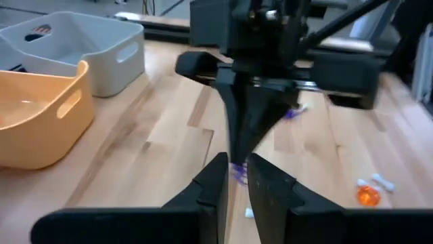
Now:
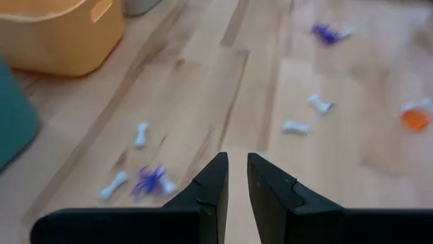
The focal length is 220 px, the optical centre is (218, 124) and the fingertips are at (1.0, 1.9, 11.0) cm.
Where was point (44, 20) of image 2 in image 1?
[11, 127]
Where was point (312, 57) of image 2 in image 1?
[272, 134]
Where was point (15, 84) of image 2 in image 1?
out of view
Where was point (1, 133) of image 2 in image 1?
out of view
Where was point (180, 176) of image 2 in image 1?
out of view
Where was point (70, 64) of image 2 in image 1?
[30, 160]
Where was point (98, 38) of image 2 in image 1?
[64, 131]
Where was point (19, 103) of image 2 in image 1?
out of view
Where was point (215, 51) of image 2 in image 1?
[182, 131]
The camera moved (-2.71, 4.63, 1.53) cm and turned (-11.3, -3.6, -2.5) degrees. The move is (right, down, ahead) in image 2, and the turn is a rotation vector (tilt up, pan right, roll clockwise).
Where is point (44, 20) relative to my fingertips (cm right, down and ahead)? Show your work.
Match in image 1: (11, 127)
Lens distortion: small
With the camera's turn undone = (11, 127) rotated by (11.3, 3.6, 2.5) degrees = (33, 76)
Disparity in y = 76 - 20 = 56 px
Pixels from centre = 76 - 124 = -48 px
Depth = (focal length × move down - pixels from centre × move ahead) / disparity = (220 × 4.63 - (-48) × 1.53) / 56 = (1018.6 - (-73.44)) / 56 = 1092.04 / 56 = 19.5 cm
Right of the camera ≈ -15.7 cm
Down from the camera ≈ -9.3 cm
Offset = (right, down, depth) - fingertips = (-15.7, -9.3, 19.5) - (1.0, 1.9, 11.0) = (-16.7, -11.2, 8.5) cm
Between the fingers? no
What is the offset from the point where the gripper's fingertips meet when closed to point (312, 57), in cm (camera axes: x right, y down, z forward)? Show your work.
Match in image 1: (272, 134)
Lens distortion: small
With the camera's turn undone = (272, 134) rotated by (11.3, 3.6, 2.5) degrees = (288, 93)
Disparity in y = 93 - 57 = 36 px
Pixels from centre = 93 - 124 = -31 px
Depth = (focal length × move down - pixels from centre × move ahead) / disparity = (220 × 4.63 - (-31) × 1.53) / 36 = (1018.6 - (-47.43)) / 36 = 1066.03 / 36 = 29.6 cm
Right of the camera ≈ 12.9 cm
Down from the camera ≈ -9.0 cm
Offset = (right, down, depth) - fingertips = (12.9, -9.0, 29.6) - (1.0, 1.9, 11.0) = (11.9, -10.9, 18.6) cm
Between the fingers? no
